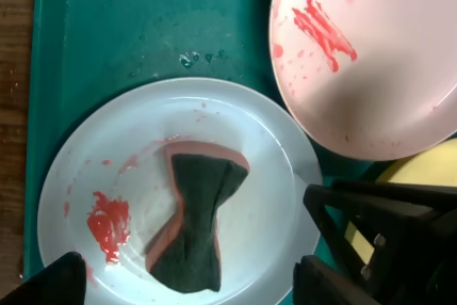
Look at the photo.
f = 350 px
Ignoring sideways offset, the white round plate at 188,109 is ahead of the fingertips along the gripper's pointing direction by 139 mm.
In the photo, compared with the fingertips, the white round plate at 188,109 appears higher.
